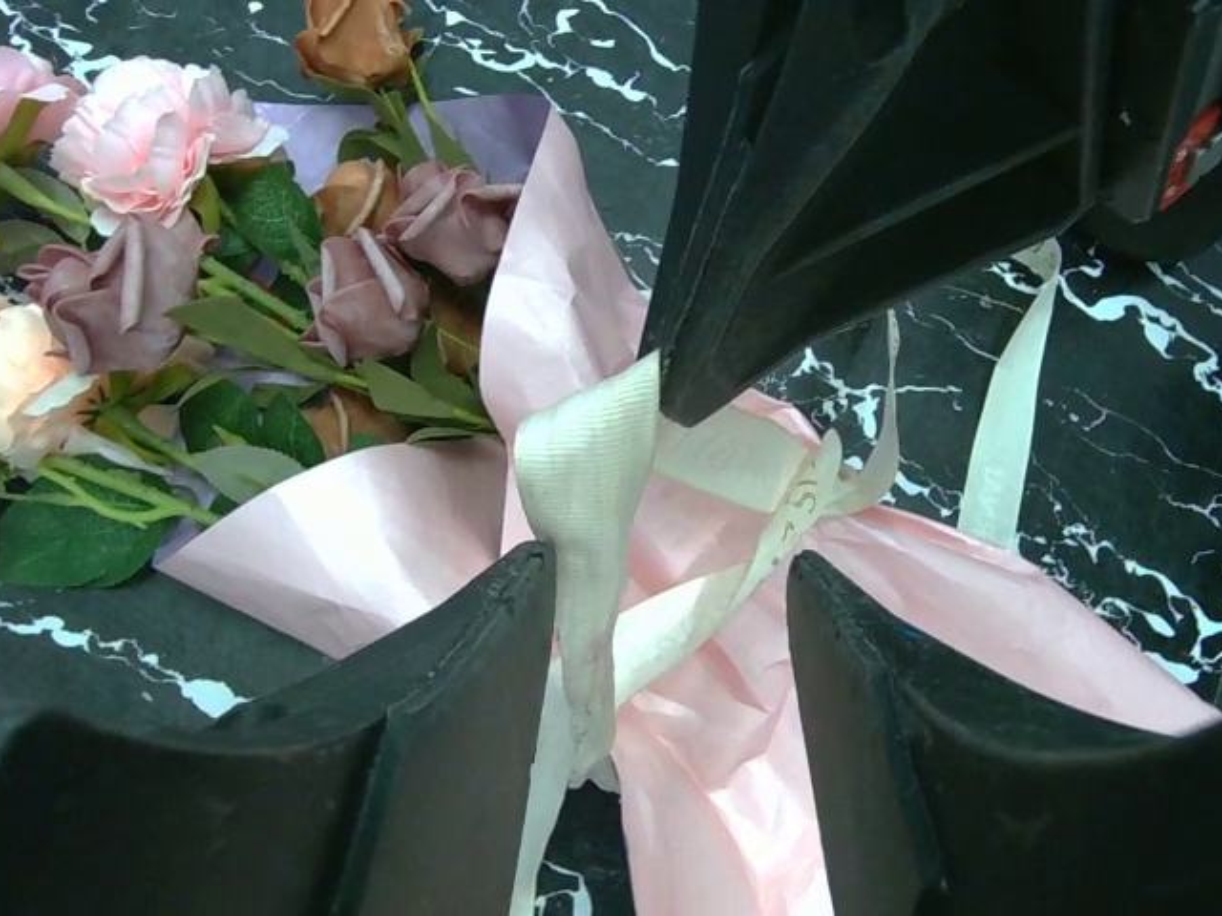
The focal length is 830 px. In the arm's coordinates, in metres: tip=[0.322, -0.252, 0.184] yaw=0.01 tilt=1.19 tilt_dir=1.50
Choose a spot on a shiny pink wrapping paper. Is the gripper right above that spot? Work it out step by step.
Shiny pink wrapping paper: pixel (394, 520)
Spot straight below the gripper: (618, 613)
Error right in the image ~ -0.063 m
Error up in the image ~ 0.030 m
Image right, in the arm's axes = (cos(yaw), sin(yaw)) = (cos(0.01), sin(0.01)) = (1.000, 0.010)
Image up, in the arm's axes = (-sin(yaw), cos(yaw)) = (-0.010, 1.000)
Move = error right * image right + error up * image up = -0.063 * (1.000, 0.010) + 0.030 * (-0.010, 1.000) = (-0.063, 0.029) m
New position = tip + move = (0.322, -0.252) + (-0.063, 0.029) = (0.259, -0.223) m
Distance to move = sqrt((-0.063)**2 + 0.029**2) = 0.069 m
Lined up (within 0.02 m)? 0.069 >= 0.02, so no
